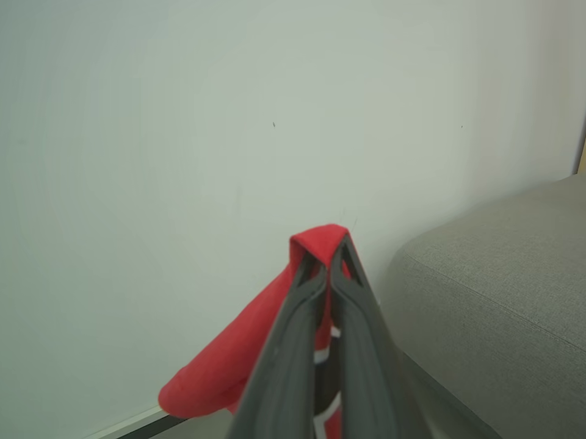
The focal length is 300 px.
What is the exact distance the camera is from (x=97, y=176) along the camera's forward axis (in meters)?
0.504

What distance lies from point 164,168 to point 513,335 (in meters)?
0.636

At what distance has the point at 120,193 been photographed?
0.524 meters

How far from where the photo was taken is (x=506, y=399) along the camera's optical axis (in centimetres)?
41.8

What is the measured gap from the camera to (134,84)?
48.9cm

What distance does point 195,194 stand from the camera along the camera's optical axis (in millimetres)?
572

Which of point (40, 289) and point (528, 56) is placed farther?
point (528, 56)

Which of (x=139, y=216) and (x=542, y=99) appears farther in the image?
(x=542, y=99)

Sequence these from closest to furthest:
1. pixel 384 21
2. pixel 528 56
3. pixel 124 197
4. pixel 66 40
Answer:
pixel 66 40
pixel 124 197
pixel 384 21
pixel 528 56

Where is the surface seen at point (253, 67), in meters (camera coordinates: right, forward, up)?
(-0.069, 0.551, 0.272)

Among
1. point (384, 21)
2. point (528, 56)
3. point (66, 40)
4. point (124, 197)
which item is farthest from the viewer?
point (528, 56)

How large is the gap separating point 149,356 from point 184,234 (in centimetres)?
26.9

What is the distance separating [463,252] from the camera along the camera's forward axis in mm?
559

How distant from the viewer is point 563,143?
3.563 ft

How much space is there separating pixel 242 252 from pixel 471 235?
499 millimetres

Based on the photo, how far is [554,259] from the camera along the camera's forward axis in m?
0.480

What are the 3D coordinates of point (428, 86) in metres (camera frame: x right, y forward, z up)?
(0.342, 0.722, 0.338)

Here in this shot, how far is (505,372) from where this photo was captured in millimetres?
415

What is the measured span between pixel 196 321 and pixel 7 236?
34.2cm

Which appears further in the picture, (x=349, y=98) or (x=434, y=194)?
(x=434, y=194)

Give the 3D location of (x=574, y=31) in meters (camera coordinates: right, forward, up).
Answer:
(0.981, 0.908, 0.668)

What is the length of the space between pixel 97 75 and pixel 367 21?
506 millimetres

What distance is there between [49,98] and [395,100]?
2.139ft
